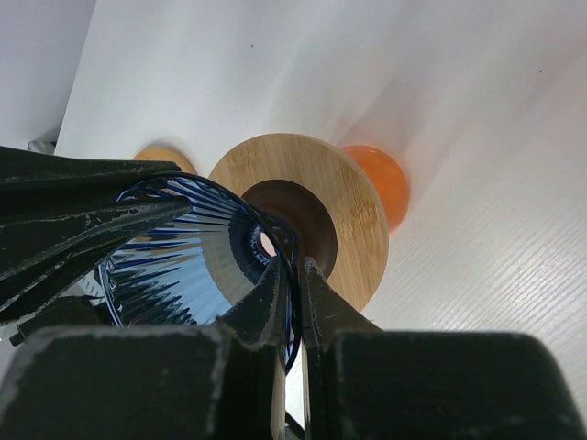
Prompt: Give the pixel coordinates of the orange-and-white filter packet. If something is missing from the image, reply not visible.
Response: not visible

Prompt: Where in the image do you see the dripper, and how far from the camera (in mm)? If something is missing from the image, reply not visible.
Response: (183, 247), 173 mm

